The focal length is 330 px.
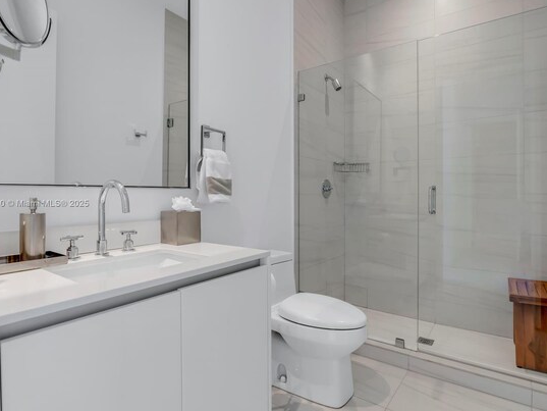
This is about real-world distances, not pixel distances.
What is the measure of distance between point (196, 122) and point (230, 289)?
3.02 feet

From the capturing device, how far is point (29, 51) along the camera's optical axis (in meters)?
1.09

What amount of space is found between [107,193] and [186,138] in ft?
1.55

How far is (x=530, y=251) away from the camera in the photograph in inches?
73.5

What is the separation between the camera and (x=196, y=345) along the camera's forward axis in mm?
896

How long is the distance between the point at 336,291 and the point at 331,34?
2.07m

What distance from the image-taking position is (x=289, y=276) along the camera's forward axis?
1.79m

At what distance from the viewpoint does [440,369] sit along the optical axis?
1.78 m

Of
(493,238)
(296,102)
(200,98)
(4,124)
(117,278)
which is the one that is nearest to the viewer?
(117,278)

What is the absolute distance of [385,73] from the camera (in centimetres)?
230

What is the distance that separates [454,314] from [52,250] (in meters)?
2.23

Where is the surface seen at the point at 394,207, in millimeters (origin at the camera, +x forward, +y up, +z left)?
(2283, -14, -848)

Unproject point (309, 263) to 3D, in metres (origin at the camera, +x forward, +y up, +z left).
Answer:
(2.40, -0.42, -0.26)

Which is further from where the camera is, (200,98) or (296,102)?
(296,102)

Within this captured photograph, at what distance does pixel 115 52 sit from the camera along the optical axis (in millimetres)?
1315

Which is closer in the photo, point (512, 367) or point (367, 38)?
point (512, 367)

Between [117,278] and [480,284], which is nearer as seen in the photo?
[117,278]

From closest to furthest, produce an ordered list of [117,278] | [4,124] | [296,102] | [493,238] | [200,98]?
[117,278], [4,124], [200,98], [493,238], [296,102]

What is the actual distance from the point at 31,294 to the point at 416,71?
7.74 ft

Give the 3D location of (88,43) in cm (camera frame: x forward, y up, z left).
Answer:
(123, 59, 67)

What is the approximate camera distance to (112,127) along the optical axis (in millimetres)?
1309

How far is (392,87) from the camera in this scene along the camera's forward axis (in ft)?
7.52

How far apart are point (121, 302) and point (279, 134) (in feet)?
5.47
